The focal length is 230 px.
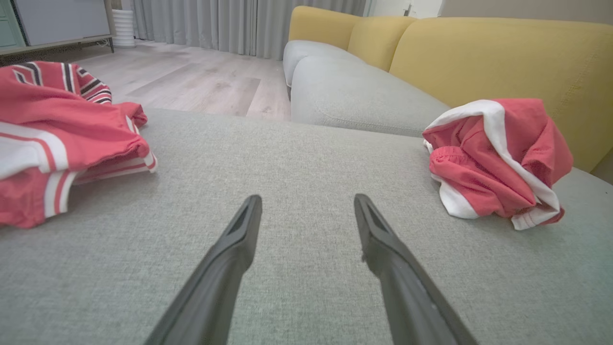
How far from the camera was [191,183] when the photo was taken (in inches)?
8.38

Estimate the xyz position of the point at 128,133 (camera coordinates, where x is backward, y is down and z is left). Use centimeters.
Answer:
(-19.1, -4.2, 14.9)

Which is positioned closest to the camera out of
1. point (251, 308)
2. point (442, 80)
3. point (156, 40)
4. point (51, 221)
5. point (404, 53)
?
point (251, 308)

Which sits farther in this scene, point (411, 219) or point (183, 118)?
point (183, 118)

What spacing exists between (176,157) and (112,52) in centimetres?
292.2

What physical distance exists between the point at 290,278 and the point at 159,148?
0.688ft

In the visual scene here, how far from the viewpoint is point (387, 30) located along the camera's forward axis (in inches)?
62.44

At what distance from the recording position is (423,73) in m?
1.159

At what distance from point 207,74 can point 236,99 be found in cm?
69.1

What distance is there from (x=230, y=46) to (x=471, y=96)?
3.295 metres

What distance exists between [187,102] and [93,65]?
1.100 metres

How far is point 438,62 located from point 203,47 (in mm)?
3242

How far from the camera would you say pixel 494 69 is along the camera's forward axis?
756 mm

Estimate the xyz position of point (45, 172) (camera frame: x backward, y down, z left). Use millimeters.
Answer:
(-152, -8, 181)

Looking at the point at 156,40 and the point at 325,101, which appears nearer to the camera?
the point at 325,101

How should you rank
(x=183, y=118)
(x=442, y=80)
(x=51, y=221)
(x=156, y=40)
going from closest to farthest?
(x=51, y=221) < (x=183, y=118) < (x=442, y=80) < (x=156, y=40)

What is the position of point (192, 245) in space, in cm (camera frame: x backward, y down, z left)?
(-16.4, 4.3, 8.1)

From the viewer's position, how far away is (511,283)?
178 mm

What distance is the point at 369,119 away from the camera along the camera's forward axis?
60.4 cm

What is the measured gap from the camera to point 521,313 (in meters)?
0.160

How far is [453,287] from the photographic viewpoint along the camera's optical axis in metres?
0.168

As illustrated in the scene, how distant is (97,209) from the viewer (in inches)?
6.87
